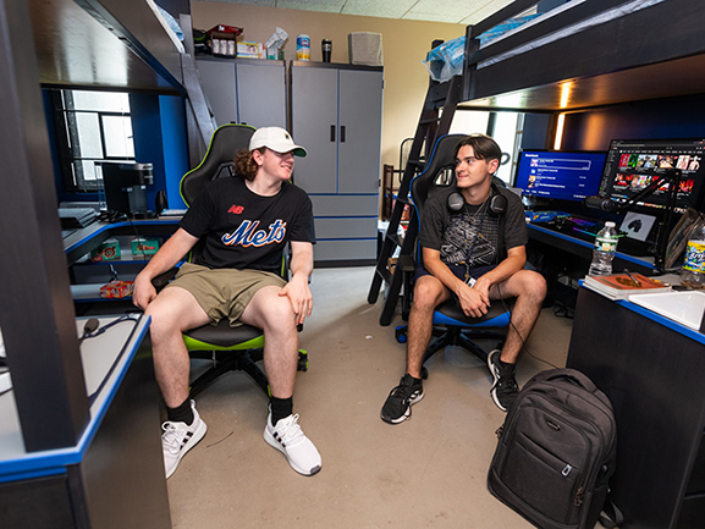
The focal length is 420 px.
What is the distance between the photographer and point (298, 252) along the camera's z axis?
1973mm

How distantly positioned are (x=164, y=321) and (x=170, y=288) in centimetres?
20

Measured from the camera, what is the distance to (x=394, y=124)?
18.5ft

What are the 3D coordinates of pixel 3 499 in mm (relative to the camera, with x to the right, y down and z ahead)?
(-547, 367, 640)

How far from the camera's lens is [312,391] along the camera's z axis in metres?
2.07

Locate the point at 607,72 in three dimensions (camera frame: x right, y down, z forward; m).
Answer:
(0.94, -0.70, 1.54)

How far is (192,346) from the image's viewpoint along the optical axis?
164 cm

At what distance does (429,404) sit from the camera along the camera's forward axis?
2.01 meters

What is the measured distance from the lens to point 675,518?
1.17 m

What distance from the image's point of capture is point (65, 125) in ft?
13.5

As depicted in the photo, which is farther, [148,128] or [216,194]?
[148,128]

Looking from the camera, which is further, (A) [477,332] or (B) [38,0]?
(A) [477,332]

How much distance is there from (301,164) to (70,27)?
2.70m

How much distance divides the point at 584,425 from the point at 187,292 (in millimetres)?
1496

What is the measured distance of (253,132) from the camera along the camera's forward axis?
2.17 m

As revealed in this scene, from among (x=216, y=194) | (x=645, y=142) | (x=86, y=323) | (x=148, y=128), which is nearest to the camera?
(x=86, y=323)

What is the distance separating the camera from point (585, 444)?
1.26 metres

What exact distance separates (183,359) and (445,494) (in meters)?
1.09

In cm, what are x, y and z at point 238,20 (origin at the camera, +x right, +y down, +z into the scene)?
(-131, -282, 476)

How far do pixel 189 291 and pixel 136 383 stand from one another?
770mm

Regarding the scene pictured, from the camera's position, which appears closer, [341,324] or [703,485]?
[703,485]

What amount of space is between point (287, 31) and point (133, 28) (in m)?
3.97

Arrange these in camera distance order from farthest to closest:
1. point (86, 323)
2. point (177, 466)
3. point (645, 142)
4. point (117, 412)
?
point (645, 142) > point (177, 466) > point (86, 323) > point (117, 412)
